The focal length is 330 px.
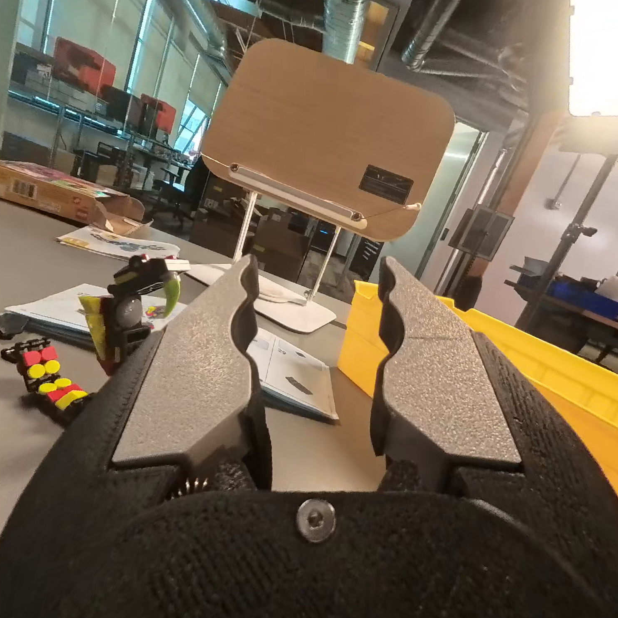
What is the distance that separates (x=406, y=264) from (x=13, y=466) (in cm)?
459.9

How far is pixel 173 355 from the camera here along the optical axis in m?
0.087

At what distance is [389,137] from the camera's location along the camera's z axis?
0.469 m

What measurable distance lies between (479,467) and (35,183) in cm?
63.5

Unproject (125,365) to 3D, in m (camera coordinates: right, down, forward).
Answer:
(-0.045, 0.013, 0.085)

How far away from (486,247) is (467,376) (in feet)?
7.946

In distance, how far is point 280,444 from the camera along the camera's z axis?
0.239m

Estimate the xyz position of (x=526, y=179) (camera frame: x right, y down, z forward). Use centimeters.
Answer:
(179.3, -106.8, 260.7)

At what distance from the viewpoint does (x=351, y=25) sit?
3.452m

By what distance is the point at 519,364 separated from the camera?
40.7 centimetres

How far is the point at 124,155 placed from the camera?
4.167 meters

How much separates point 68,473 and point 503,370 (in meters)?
0.093

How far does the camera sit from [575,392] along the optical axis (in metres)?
0.363

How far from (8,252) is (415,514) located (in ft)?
1.476

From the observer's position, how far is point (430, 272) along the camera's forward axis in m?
4.178

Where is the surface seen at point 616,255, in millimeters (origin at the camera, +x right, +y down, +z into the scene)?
(4321, -767, 4476)

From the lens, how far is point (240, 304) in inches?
4.09

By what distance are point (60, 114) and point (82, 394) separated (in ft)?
14.652
